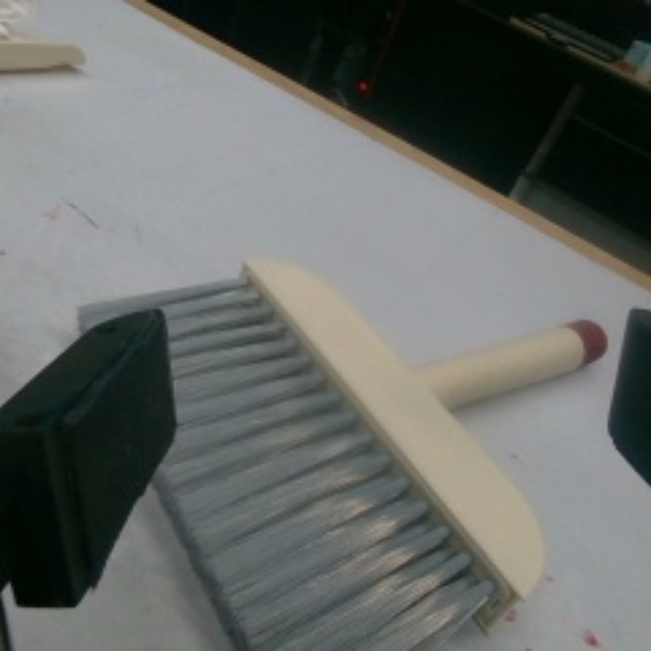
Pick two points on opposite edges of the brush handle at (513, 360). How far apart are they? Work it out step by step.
Physical span ~ 1.9 cm
Edge pixels: (508, 343), (521, 385)
Span in the image = sqrt((521 - 508)**2 + (385 - 343)**2) = 44 px
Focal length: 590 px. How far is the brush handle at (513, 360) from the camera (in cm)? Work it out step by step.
Distance = focal length * physical span / span in the image = 590 * 1.9 / 44 = 25.5 cm
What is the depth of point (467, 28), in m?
1.15
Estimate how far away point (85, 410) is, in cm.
6.8
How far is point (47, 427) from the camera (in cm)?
6.3
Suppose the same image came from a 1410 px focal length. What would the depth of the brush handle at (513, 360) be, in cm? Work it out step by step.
Distance = focal length * physical span / span in the image = 1410 * 1.9 / 44 = 60.9 cm
